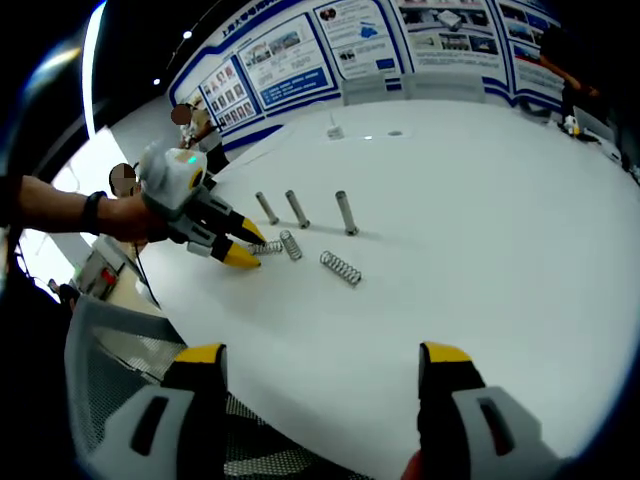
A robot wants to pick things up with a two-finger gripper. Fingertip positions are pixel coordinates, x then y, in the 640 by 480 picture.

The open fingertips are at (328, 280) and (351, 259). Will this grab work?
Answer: Yes

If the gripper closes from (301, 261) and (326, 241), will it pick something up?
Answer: No

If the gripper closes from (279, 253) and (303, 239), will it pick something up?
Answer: Yes

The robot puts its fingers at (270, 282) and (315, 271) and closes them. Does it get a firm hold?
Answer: No

